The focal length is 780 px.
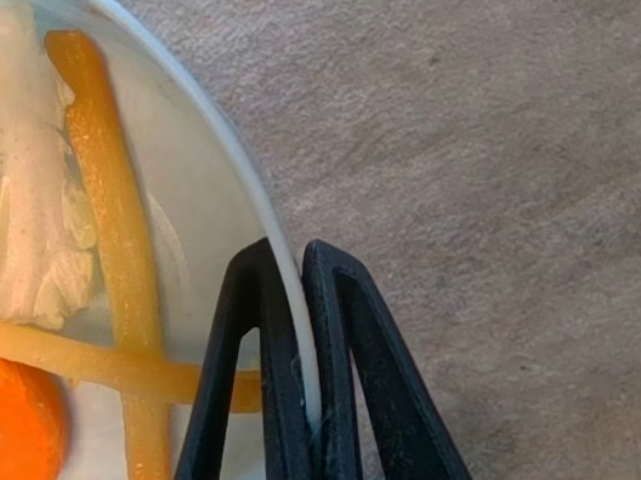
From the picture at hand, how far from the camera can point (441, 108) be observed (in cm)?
72.8

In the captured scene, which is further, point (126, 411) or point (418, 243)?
point (418, 243)

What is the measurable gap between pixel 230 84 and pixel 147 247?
617mm

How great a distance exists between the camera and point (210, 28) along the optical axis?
730mm

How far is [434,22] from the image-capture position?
0.72 m

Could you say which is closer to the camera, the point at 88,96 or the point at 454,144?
the point at 88,96

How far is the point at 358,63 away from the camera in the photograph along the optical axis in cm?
72.8

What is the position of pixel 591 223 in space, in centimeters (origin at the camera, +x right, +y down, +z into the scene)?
(24.1, -1.4, 73.3)

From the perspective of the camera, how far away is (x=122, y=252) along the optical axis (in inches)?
5.19

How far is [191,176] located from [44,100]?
0.091 feet

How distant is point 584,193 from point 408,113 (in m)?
0.17

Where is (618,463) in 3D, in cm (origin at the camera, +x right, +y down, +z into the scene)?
(28.1, 21.3, 76.1)

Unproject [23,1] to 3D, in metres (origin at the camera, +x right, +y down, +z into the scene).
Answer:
(-0.046, -0.037, 0.121)

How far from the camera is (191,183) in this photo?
5.40 inches

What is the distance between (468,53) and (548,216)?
16.2 centimetres

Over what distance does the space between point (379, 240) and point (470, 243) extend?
8.2cm

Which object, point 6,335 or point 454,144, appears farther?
point 454,144

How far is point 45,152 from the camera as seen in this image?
128 mm

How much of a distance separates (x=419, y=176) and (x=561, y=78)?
0.15 m

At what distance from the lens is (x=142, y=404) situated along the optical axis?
13.6 cm

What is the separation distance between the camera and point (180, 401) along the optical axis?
13.7 centimetres
